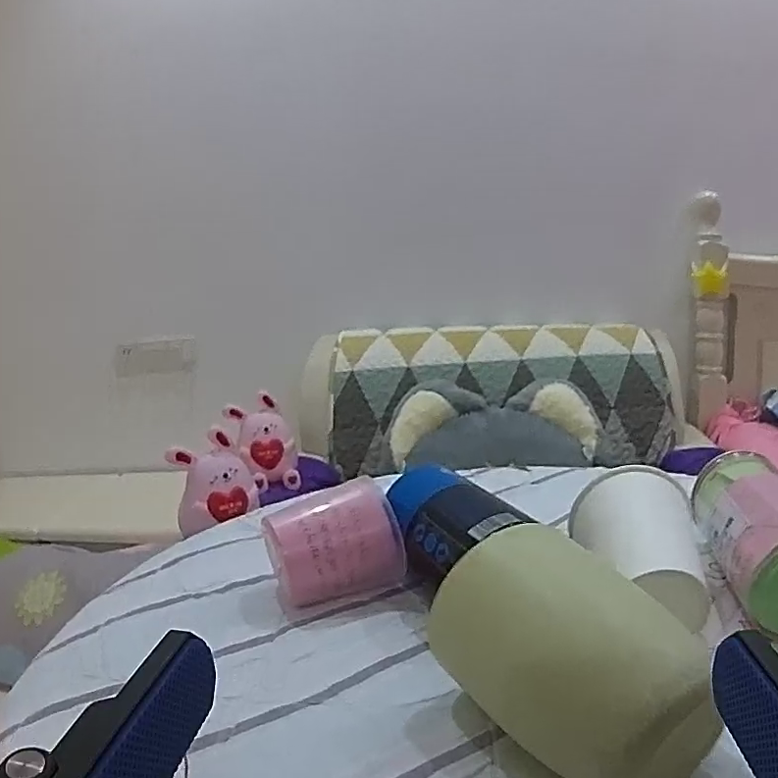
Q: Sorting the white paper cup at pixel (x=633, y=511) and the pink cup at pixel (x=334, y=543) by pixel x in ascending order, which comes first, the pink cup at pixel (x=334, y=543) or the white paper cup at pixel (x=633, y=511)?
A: The pink cup
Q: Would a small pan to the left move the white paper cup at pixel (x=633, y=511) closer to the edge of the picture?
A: Yes
